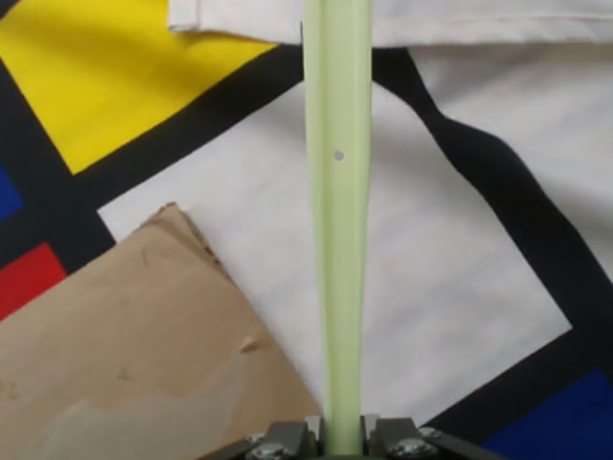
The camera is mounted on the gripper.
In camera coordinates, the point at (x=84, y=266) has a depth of 34 cm.
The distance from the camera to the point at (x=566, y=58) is 33 cm.
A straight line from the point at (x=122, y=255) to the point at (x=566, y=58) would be 22 cm long.
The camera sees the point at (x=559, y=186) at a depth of 32 cm.
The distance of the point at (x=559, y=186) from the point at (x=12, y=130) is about 25 cm.
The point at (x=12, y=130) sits 35 cm from the camera.
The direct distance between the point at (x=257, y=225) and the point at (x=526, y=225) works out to 12 cm.
